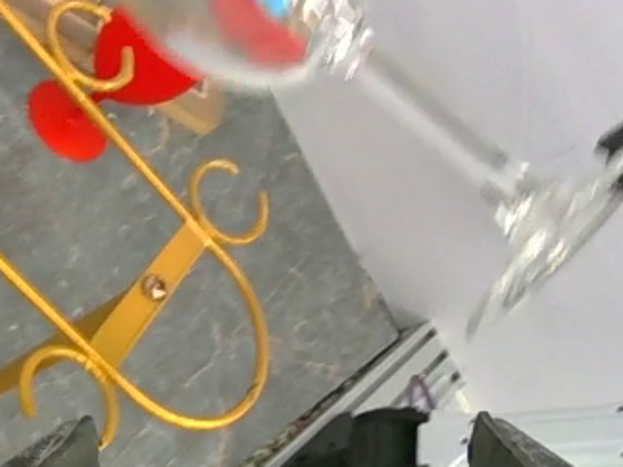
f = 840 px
Input: What's the z-distance of point (293,125) from the camera? A rough figure will do.
Output: 95 cm
Input: distance camera point (343,196)
A rough figure will do.
Output: 95 cm
Input: Work out how far point (589,362) is from the camera's viewpoint. A rough figure will do.
Output: 90 cm
Input: What's the distance to point (174,416) from the camera position? A rough figure will do.
Output: 66 cm
Input: Which one is closer to the lens, point (137,254) or point (400,31), in this image?
Output: Point (137,254)
Input: How far is point (568,81) from where the picture was taken? A rough figure will do.
Output: 82 cm
Input: How long would a straight line from point (174,416) to point (343,196) be? A rough figure will do.
Output: 38 cm
